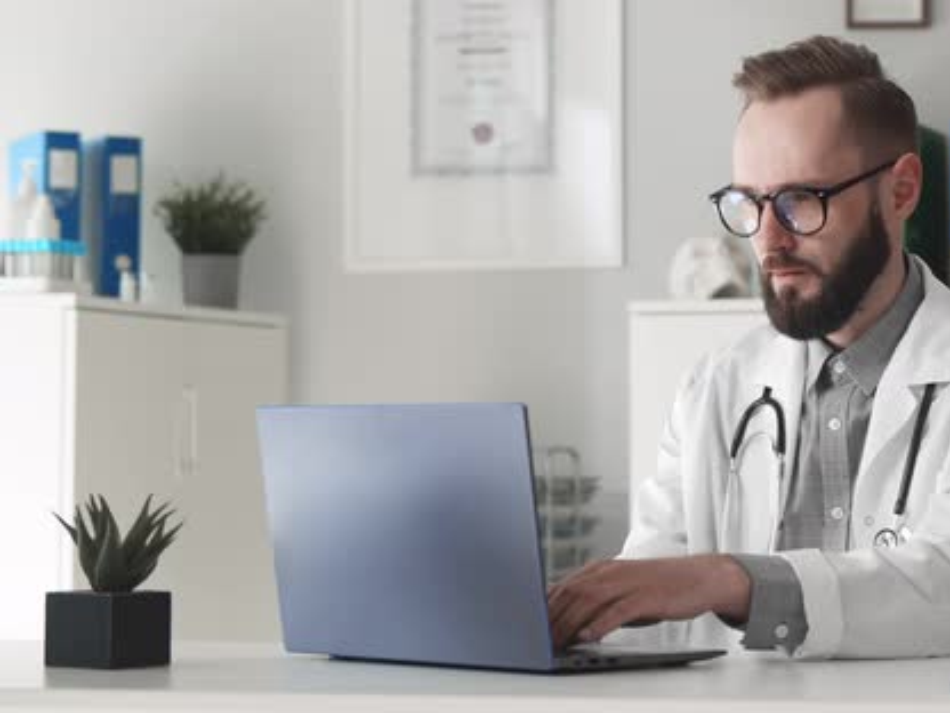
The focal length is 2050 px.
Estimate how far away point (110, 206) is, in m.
4.832
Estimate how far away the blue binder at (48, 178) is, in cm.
470.3
